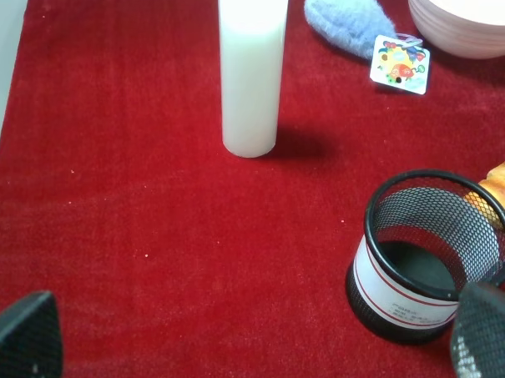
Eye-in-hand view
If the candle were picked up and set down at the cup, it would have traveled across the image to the right.
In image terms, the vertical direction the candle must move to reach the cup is down.
